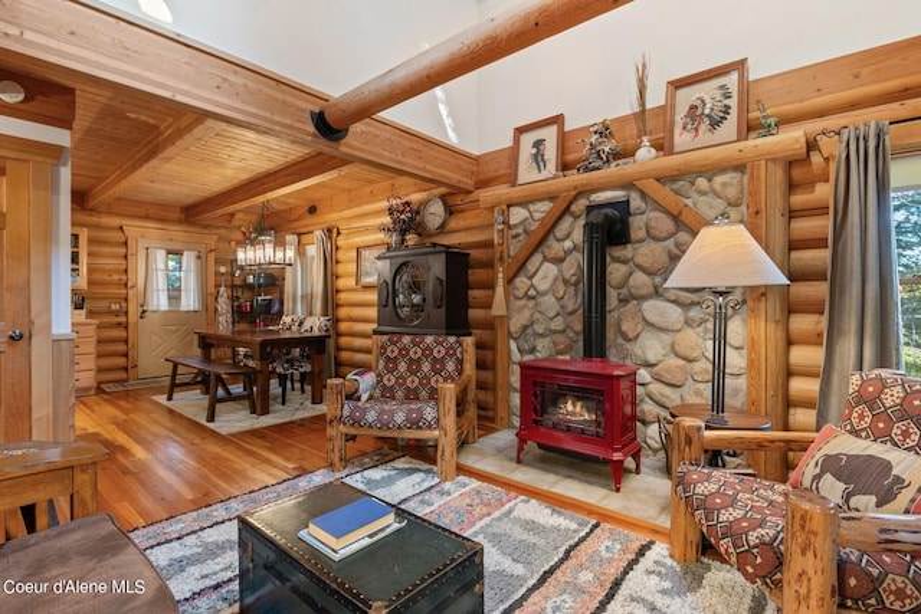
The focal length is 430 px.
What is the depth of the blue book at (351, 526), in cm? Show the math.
Opposite edges: (317, 539), (387, 504)
Physical size: about 24.7 cm
Size in the image = sqrt((387 - 317)^2 + (539 - 504)^2) = 78 px
Depth = focal length * physical size / size in the image = 430 * 24.7 / 78 = 136.2 cm
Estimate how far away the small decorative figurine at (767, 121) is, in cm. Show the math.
Opposite edges: (760, 100), (760, 137)
Physical size: about 22.9 cm
Size in the image = 137 - 100 = 37 px
Depth = focal length * physical size / size in the image = 430 * 22.9 / 37 = 266.1 cm
